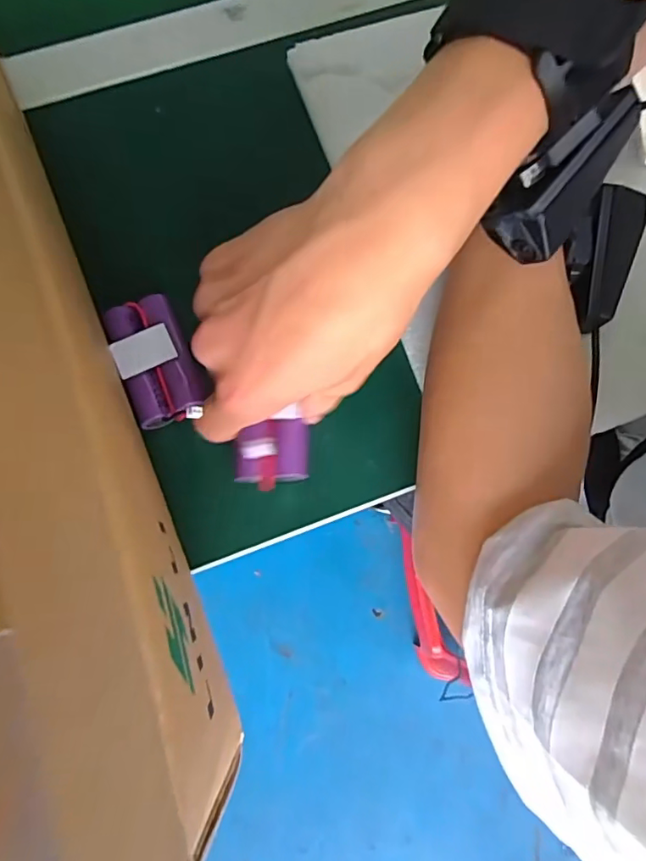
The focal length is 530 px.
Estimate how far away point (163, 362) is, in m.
0.271
